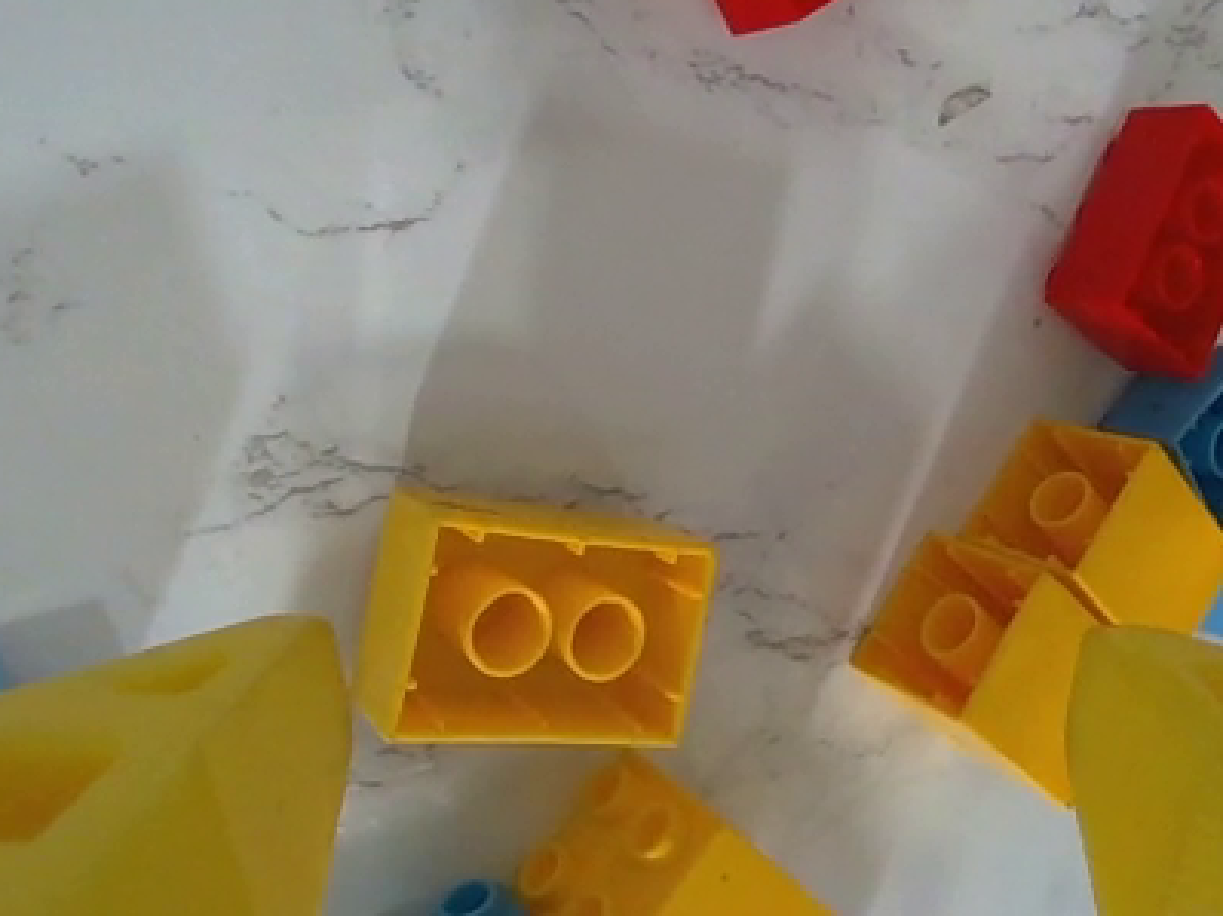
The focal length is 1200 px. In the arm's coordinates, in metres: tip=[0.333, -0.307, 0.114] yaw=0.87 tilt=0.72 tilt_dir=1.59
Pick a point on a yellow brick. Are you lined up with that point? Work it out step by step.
Yellow brick: at (534, 623)
Where the gripper would land if it went straight down: (341, 468)
Gap right in the picture ≈ 0.022 m
Gap up in the picture ≈ -0.021 m
Picture right, in the arm's axes = (cos(yaw), sin(yaw)) = (cos(0.87), sin(0.87)) = (0.645, 0.764)
Picture up, in the arm's axes = (-sin(yaw), cos(yaw)) = (-0.764, 0.645)
Move = gap right * picture right + gap up * picture up = 0.022 * (0.645, 0.764) + (-0.021) * (-0.764, 0.645) = (0.030, 0.003) m
Target = tip + move = (0.333, -0.307) + (0.030, 0.003) = (0.363, -0.304) m
Length of the move = sqrt(0.030^2 + 0.003^2) = 0.030 m
Lined up (within 0.02 m)? 0.030 >= 0.02, so no
